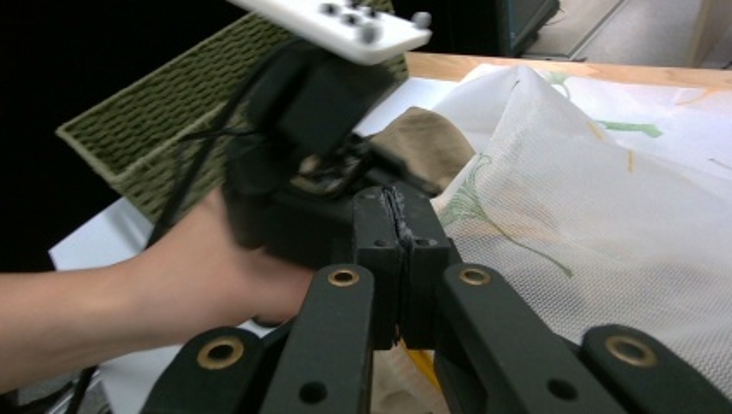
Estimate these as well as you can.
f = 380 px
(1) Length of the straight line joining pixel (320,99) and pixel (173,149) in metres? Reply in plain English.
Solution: About 0.249 m apart.
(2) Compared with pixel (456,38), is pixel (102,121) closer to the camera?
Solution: yep
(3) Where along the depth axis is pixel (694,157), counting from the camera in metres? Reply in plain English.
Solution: Roughly 0.288 m from the viewpoint.
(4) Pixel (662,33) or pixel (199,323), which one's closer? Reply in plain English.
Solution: Pixel (199,323) is the nearer one.
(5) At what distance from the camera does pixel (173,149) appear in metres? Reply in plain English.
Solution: Roughly 0.333 m from the viewpoint.
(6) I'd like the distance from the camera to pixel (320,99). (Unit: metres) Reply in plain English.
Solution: The depth is 0.138 m.
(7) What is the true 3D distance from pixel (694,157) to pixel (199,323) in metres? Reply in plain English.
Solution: Straight line: 0.366 m.
